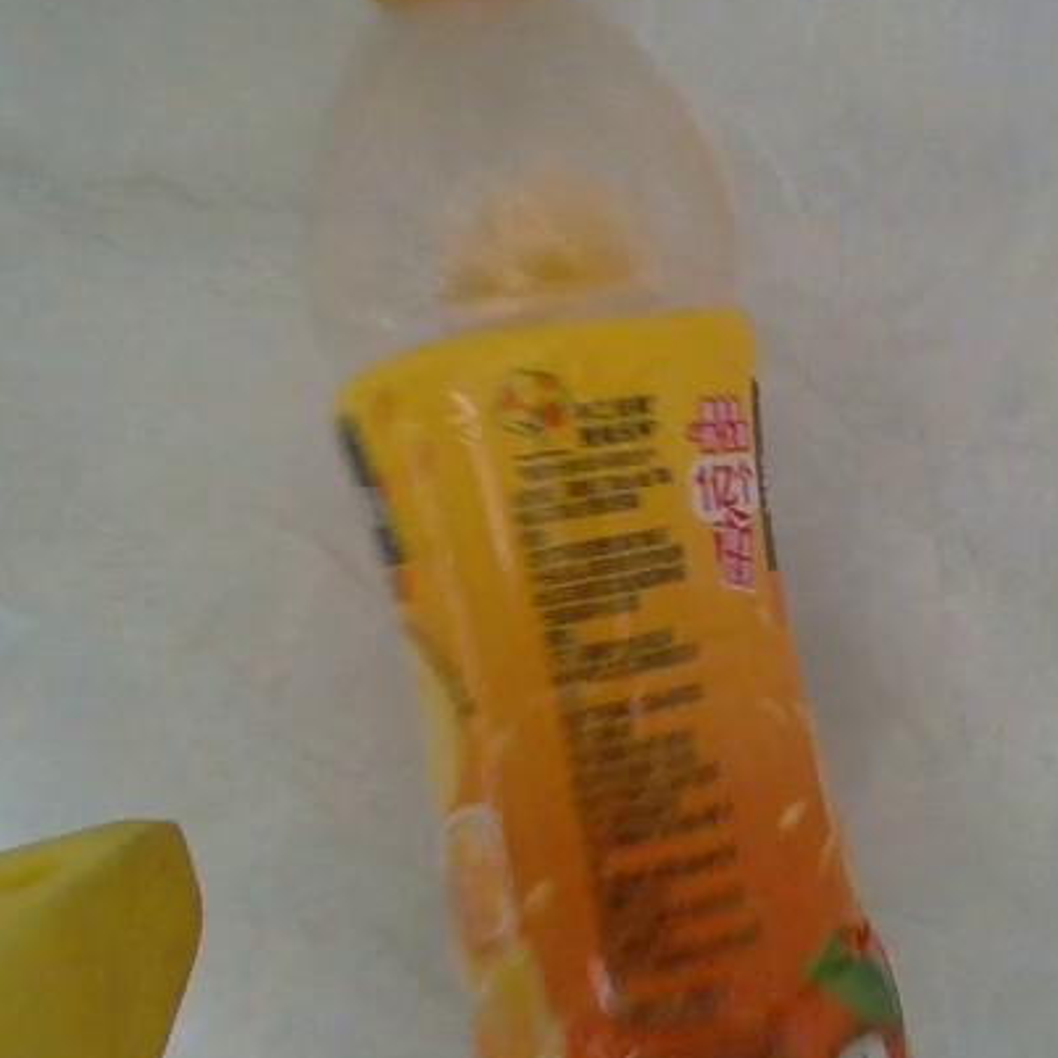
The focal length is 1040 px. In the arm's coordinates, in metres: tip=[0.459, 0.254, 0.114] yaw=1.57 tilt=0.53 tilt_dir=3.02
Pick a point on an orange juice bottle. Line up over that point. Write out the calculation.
Orange juice bottle: pixel (667, 948)
Spot straight below the gripper: (652, 792)
Offset right in the picture ≈ 0.001 m
Offset up in the picture ≈ -0.019 m
Picture right, in the arm's axes = (cos(yaw), sin(yaw)) = (cos(1.57), sin(1.57)) = (0.001, 1.000)
Picture up, in the arm's axes = (-sin(yaw), cos(yaw)) = (-1.000, 0.001)
Move = offset right * picture right + offset up * picture up = 0.001 * (0.001, 1.000) + (-0.019) * (-1.000, 0.001) = (0.019, 0.001) m
Goal = tip + move = (0.459, 0.254) + (0.019, 0.001) = (0.478, 0.255) m
Length of the move = sqrt(0.019^2 + 0.001^2) = 0.019 m
Already lined up (within 0.02 m)? 0.019 < 0.02, so yes
